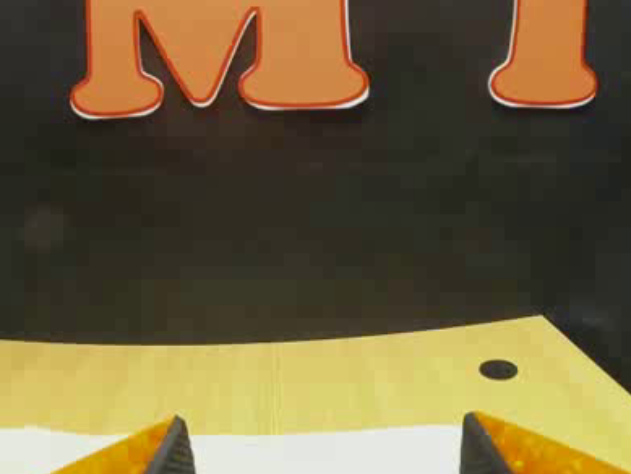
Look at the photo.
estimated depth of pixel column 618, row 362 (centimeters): 81.2
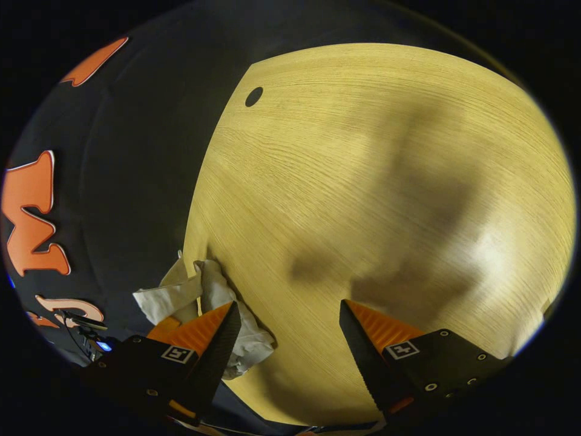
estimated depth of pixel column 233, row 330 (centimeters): 11.6
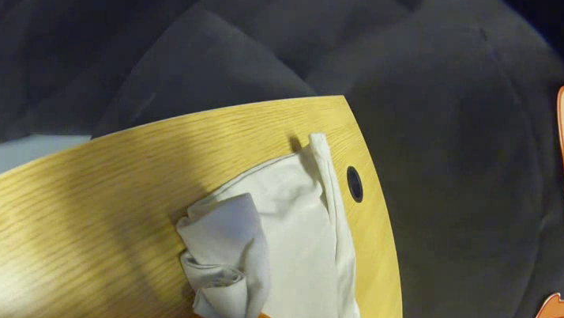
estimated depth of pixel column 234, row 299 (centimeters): 9.5
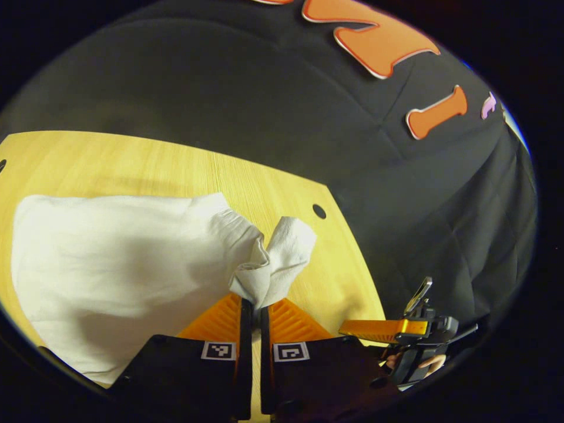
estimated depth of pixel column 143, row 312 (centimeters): 12.2
